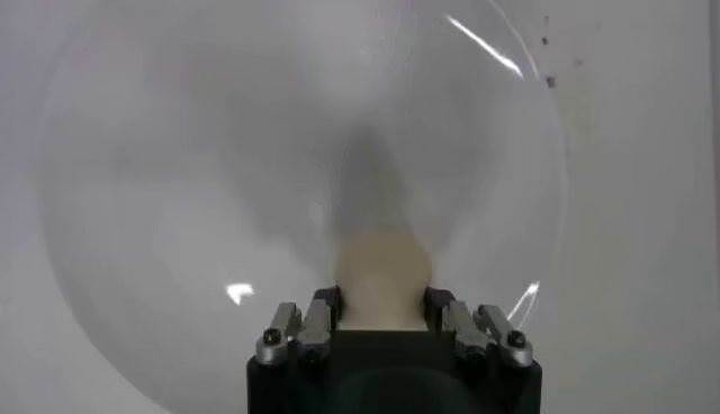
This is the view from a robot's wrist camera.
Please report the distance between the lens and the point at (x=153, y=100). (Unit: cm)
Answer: 21.7 cm
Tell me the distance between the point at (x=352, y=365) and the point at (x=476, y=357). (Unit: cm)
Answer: 4.9 cm
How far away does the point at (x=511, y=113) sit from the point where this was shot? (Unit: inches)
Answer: 10.0 in
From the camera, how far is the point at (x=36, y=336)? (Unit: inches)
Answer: 8.5 in
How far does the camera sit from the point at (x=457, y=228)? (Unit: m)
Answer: 0.258 m
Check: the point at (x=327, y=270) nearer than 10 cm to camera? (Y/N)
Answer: N
